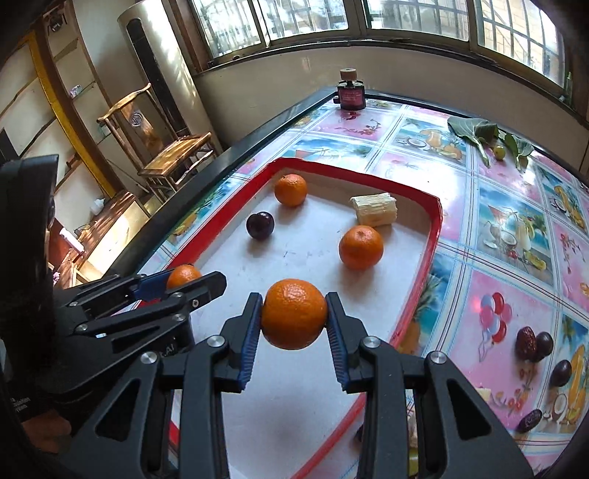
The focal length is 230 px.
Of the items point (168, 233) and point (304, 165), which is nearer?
point (304, 165)

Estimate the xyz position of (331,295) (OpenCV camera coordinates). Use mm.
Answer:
(20, 26, 111)

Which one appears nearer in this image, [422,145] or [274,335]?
[274,335]

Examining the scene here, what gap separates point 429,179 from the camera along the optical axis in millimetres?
238

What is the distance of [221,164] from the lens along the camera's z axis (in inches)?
13.74

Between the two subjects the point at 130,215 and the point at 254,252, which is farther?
the point at 130,215

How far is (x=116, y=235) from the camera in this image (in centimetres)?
123.3

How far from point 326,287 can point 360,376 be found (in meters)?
0.123

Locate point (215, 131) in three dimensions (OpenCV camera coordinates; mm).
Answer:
(-728, -1052, 1879)

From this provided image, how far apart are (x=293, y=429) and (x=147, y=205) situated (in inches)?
73.79

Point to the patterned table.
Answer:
(515,228)

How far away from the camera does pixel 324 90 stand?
50.6 cm

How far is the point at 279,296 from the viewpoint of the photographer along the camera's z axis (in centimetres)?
10.3

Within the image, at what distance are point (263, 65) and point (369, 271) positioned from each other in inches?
58.83

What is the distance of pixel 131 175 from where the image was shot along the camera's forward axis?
4.926 ft

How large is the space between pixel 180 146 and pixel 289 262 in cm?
139.9

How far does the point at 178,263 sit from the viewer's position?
0.686 ft

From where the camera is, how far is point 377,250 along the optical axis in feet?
0.542
